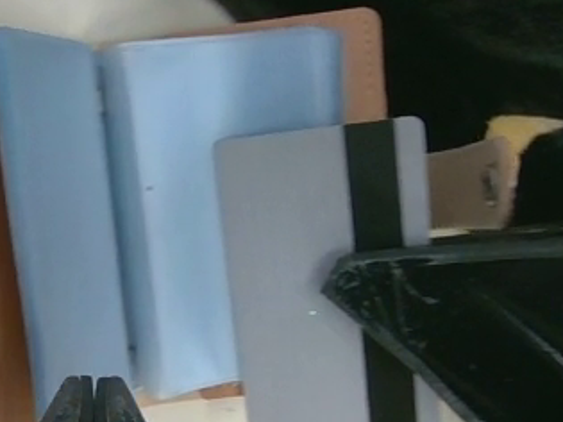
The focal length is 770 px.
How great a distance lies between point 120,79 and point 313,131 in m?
0.049

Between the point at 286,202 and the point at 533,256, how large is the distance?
58 mm

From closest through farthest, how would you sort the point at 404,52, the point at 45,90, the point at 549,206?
the point at 45,90, the point at 404,52, the point at 549,206

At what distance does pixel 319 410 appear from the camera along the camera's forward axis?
210 mm

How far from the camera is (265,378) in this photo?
215 mm

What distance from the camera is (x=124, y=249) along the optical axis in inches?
7.92

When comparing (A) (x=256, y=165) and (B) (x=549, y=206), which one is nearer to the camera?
(A) (x=256, y=165)

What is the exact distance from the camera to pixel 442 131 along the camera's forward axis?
304 millimetres

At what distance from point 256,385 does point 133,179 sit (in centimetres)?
6.7

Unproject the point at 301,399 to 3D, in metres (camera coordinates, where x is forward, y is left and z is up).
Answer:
(0.212, -0.005, -0.051)

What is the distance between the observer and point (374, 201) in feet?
0.642

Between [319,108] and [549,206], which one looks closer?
[319,108]

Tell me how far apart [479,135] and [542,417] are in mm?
158

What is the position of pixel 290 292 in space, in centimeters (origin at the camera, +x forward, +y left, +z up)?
(20.7, -0.2, -2.1)

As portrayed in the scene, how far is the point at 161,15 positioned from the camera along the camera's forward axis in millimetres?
229

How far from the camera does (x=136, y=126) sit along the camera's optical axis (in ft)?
0.642

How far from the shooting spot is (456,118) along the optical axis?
0.307 meters

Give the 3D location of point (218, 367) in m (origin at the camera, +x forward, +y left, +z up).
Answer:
(0.214, 0.017, -0.043)

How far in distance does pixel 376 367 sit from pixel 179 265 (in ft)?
0.184

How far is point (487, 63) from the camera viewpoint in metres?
0.302

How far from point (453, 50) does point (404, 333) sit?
134 millimetres

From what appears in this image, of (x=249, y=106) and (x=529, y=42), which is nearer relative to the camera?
(x=249, y=106)

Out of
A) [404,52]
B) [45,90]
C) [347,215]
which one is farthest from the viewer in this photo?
[404,52]
